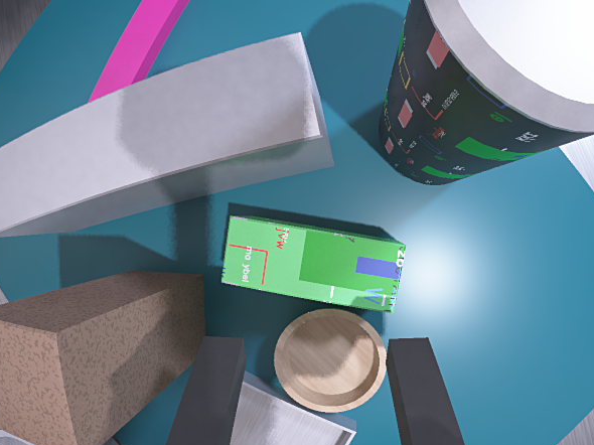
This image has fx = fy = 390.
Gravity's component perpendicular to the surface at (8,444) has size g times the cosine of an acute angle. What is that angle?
82 degrees

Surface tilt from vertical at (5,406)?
90 degrees

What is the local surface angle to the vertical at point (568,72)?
90 degrees

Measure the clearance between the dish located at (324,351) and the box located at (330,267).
0.007 meters

